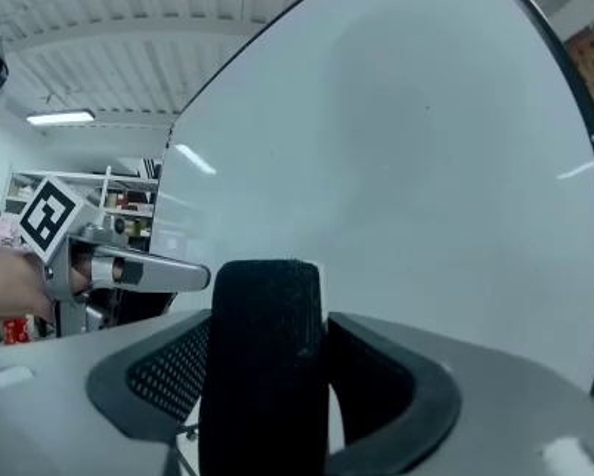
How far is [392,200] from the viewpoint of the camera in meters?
0.24

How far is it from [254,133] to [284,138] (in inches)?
3.97

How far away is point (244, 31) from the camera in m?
1.57

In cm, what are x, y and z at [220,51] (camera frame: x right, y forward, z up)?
(-79.8, 181.7, 201.4)

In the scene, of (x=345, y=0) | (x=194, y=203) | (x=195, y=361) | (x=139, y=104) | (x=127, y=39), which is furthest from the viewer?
(x=139, y=104)

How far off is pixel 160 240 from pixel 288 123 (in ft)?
2.25

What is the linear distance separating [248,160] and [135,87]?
3.39 meters

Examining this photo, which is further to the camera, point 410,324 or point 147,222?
point 147,222

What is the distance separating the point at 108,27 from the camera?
1.12 m

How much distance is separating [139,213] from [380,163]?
304.4 centimetres

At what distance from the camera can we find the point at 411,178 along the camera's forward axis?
0.23m

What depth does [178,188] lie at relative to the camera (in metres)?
0.70

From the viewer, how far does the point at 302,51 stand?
35.8cm

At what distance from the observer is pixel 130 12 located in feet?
3.68

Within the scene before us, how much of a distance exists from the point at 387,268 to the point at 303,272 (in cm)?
16.3

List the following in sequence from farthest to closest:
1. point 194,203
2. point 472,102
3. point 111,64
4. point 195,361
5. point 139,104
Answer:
point 139,104 → point 111,64 → point 194,203 → point 472,102 → point 195,361

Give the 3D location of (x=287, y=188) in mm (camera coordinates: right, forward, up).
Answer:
(-15, 346, 78)

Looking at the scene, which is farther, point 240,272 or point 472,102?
point 472,102

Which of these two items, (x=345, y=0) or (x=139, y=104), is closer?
(x=345, y=0)

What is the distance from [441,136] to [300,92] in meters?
0.26

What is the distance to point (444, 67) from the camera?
0.648 feet

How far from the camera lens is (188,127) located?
2.456ft

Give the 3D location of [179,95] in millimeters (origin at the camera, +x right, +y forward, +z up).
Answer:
(-1666, 2509, 2007)
